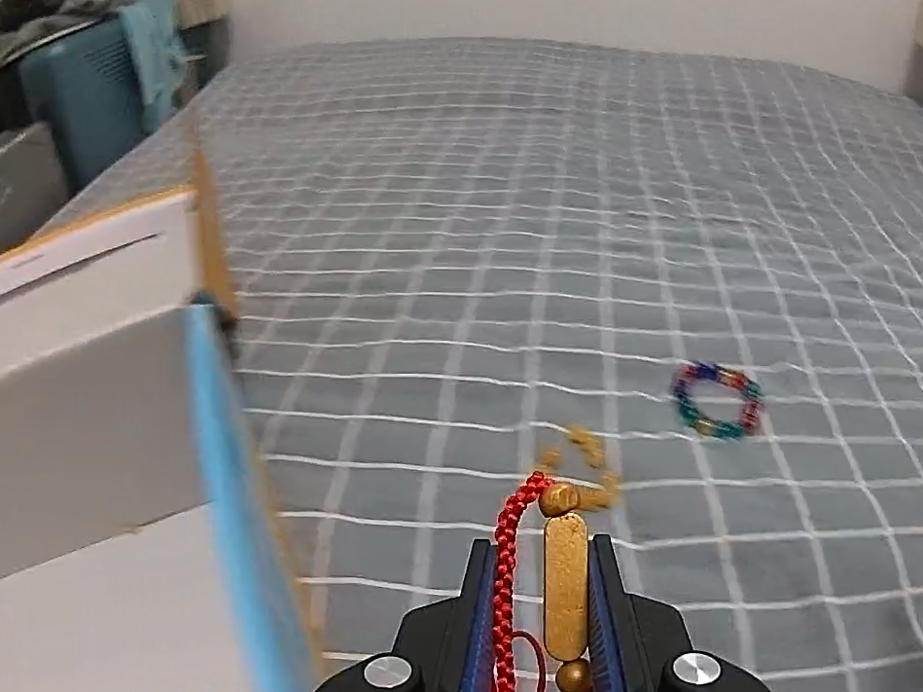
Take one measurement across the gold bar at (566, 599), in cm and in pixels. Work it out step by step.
True span ≈ 2.8 cm
Opposite edges: (566, 514), (566, 661)
Span in pixels = 661 - 514 = 147 px
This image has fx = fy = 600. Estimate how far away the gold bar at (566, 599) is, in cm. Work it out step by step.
Distance = focal length × true span / span in pixels = 600 × 2.8 / 147 = 11.4 cm
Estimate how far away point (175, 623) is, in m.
0.236
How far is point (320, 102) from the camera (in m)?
0.827
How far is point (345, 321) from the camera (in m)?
0.420
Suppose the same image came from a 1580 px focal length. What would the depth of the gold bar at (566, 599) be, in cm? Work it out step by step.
Distance = focal length × true span / span in pixels = 1580 × 2.8 / 147 = 30.1 cm
